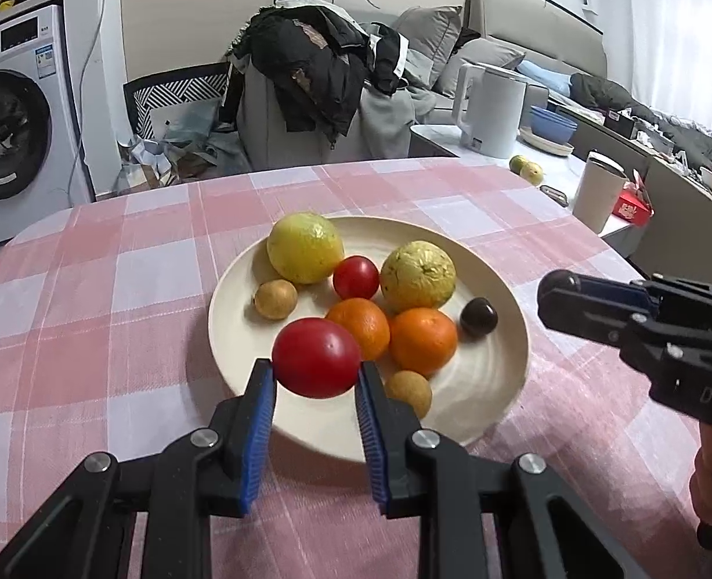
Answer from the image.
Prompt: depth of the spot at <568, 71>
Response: Close to 1.771 metres.

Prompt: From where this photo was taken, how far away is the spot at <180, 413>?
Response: About 0.163 metres.

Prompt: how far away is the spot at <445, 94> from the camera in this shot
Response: Its depth is about 1.265 metres.

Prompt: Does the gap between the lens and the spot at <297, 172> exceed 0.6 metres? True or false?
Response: false

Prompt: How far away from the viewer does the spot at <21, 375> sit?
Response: Its depth is about 0.149 metres.

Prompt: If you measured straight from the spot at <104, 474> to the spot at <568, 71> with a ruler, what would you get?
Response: About 2.749 metres apart.

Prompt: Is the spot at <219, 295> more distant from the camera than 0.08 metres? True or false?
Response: true

